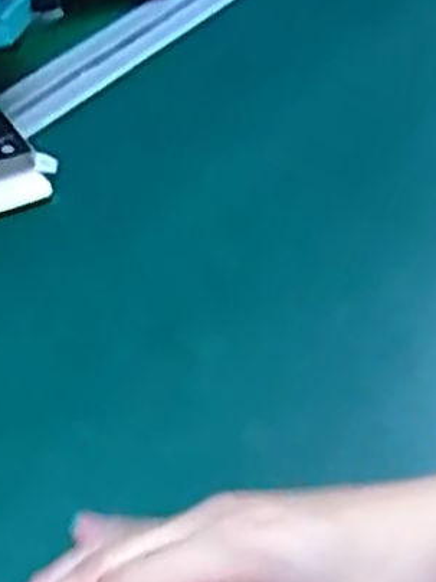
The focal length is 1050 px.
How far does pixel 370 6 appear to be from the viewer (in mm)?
728

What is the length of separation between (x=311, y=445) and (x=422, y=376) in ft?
0.20

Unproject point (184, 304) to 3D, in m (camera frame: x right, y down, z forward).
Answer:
(-0.015, 0.006, 0.472)

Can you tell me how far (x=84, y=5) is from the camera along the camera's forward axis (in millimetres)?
653

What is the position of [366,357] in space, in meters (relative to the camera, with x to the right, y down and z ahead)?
(0.063, 0.029, 0.453)

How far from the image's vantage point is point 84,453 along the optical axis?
1.322 ft

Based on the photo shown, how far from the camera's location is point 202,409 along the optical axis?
428 mm

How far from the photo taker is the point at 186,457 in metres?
0.40

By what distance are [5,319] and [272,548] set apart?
0.22 m

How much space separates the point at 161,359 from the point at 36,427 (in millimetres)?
65

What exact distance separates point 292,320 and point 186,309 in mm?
47

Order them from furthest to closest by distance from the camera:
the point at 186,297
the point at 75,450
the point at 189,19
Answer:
the point at 189,19 → the point at 186,297 → the point at 75,450

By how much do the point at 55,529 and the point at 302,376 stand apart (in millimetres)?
132

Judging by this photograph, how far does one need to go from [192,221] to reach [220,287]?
1.78 inches

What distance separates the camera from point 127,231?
50.9 cm

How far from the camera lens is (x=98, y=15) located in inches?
25.95

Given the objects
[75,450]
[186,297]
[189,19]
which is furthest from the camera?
[189,19]

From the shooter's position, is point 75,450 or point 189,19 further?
point 189,19

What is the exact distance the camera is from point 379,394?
438 mm

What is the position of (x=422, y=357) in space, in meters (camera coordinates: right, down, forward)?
(0.088, 0.029, 0.456)

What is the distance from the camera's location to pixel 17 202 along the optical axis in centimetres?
51.2
